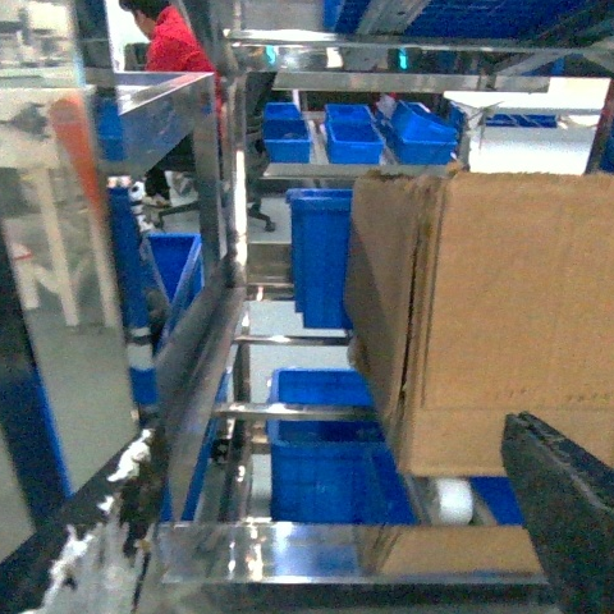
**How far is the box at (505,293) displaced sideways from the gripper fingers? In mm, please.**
117 to the right

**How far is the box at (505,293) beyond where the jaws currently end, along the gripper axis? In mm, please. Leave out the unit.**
194

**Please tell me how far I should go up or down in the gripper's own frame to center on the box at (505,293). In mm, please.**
72 down

